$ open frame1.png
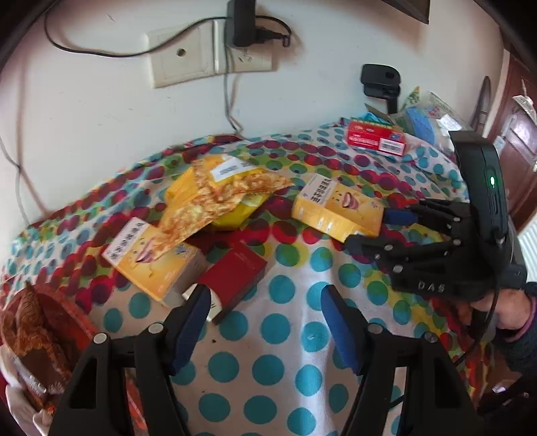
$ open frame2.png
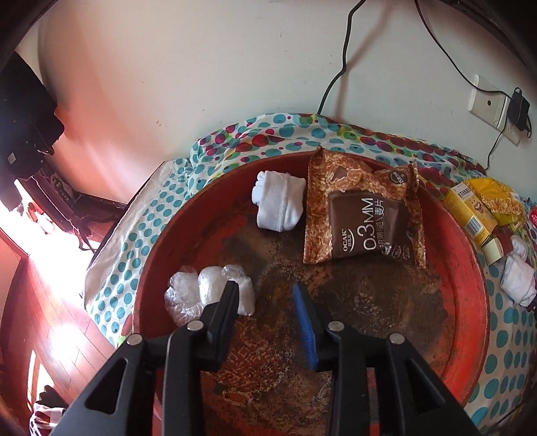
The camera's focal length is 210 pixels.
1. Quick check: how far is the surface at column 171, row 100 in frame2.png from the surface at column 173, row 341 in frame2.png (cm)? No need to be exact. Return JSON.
{"estimate_cm": 55}
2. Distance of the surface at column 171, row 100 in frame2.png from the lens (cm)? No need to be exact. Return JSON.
{"estimate_cm": 40}
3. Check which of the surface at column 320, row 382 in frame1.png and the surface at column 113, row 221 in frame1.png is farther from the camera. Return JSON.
{"estimate": "surface at column 113, row 221 in frame1.png"}
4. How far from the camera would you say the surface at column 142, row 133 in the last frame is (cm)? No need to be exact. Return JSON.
{"estimate_cm": 53}
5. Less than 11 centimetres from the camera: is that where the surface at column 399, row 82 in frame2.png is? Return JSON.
{"estimate": false}
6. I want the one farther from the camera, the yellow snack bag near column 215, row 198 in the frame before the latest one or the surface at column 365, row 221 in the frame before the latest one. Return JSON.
{"estimate": "surface at column 365, row 221 in the frame before the latest one"}
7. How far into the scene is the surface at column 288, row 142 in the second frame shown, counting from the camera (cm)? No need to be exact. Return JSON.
{"estimate_cm": 31}
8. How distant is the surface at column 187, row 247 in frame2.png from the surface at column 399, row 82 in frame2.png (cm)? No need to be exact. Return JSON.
{"estimate_cm": 42}
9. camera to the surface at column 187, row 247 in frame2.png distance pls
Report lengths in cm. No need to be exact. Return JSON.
{"estimate_cm": 20}
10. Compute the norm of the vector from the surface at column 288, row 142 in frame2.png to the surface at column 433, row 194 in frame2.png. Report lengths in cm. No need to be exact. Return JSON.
{"estimate_cm": 24}
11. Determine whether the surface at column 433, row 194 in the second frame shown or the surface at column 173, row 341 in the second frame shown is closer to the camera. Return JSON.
{"estimate": "surface at column 173, row 341 in the second frame shown"}
